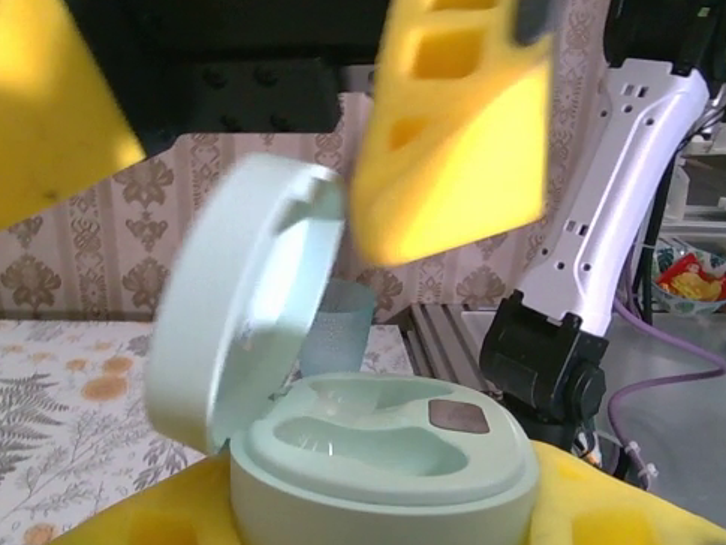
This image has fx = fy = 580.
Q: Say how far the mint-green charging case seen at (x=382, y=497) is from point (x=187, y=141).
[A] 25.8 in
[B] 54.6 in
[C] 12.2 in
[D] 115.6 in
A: [A]
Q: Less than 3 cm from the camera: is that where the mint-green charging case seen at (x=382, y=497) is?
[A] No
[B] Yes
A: [A]
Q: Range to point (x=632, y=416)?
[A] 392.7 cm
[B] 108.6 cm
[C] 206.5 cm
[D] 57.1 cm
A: [D]
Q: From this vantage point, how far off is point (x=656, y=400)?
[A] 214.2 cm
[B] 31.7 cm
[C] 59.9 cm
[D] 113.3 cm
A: [C]
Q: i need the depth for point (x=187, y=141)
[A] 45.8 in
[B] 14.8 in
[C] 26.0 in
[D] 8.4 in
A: [C]
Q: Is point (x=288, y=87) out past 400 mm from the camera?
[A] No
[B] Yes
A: [A]
